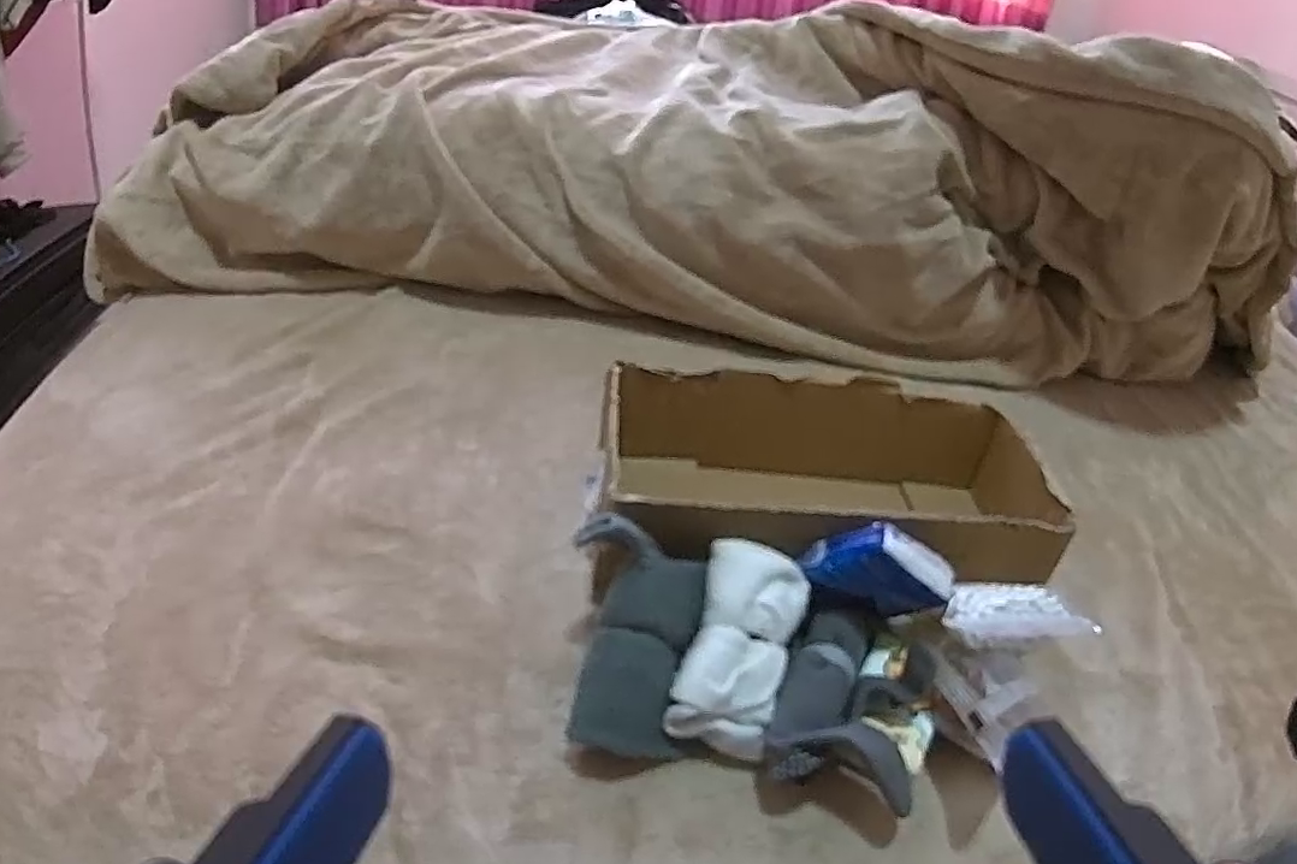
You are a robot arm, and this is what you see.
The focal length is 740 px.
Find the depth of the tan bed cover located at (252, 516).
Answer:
roughly 381mm
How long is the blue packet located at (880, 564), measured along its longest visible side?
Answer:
roughly 66mm
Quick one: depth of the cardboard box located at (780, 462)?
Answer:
roughly 468mm
